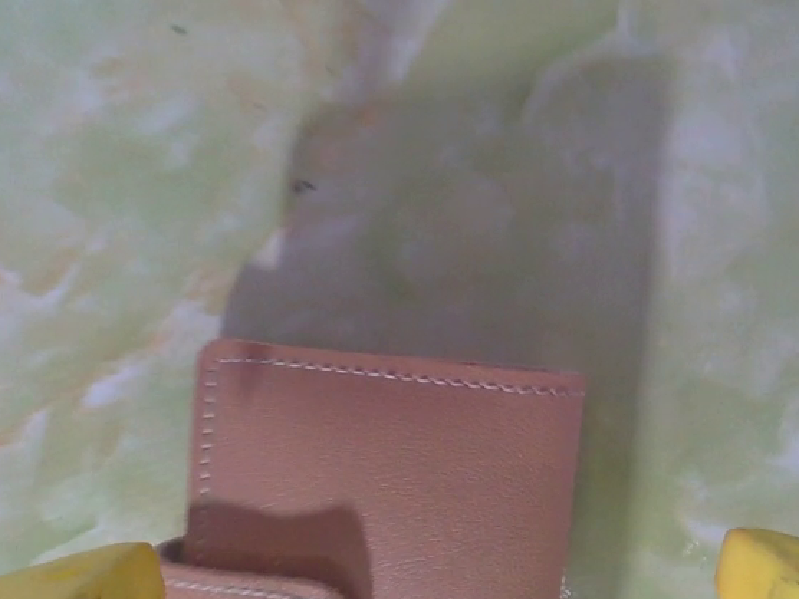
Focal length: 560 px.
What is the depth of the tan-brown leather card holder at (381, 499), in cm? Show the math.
Physical size ≈ 7.1 cm
Edges: (190, 512), (565, 548)
Apparent size = √((565 − 190)² + (548 − 512)²) = 377 px
Depth = focal length × physical size ÷ apparent size = 560 × 7.1 ÷ 377 = 10.5 cm
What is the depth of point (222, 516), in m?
0.105
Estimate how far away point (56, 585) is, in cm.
7.5
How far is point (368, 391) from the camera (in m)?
0.102
